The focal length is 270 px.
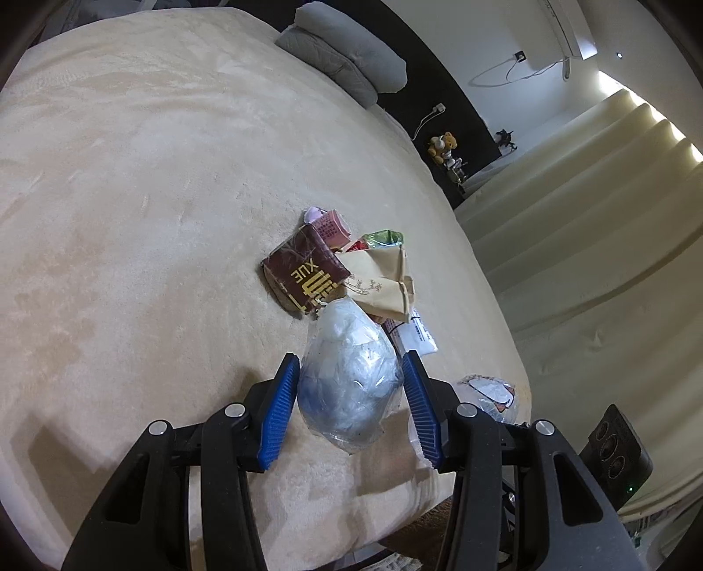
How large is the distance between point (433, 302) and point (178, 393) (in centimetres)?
40.2

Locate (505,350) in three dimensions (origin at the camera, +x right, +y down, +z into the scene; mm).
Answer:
(435, 163, 678)

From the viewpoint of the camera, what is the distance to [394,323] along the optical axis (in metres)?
0.28

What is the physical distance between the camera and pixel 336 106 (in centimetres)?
70.2

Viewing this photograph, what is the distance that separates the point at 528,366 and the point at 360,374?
146.2 centimetres

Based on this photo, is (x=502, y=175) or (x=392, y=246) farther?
(x=502, y=175)

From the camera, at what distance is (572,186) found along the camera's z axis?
1.35m

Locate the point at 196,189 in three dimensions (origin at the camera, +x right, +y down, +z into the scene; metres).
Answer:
(-0.136, -0.090, 0.195)

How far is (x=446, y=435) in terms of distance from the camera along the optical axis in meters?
0.07

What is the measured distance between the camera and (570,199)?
1.35m

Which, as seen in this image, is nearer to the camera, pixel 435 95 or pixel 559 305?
pixel 559 305

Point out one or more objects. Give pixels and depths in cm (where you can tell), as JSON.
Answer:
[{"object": "crumpled clear plastic bag", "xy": [349, 378]}, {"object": "dark red packet", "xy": [303, 272], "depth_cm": 21.1}, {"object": "tan paper bag", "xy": [382, 281], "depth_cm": 24.1}, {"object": "pink carton", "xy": [332, 229], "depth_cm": 23.2}, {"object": "beige bed", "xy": [132, 198], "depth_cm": 14.1}]

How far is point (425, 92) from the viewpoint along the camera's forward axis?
1486mm

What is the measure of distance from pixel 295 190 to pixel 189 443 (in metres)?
0.30

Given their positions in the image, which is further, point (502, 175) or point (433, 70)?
point (502, 175)

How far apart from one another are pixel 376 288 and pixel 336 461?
0.487ft

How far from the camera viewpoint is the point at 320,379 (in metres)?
0.10

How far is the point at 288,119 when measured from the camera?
1.273 ft
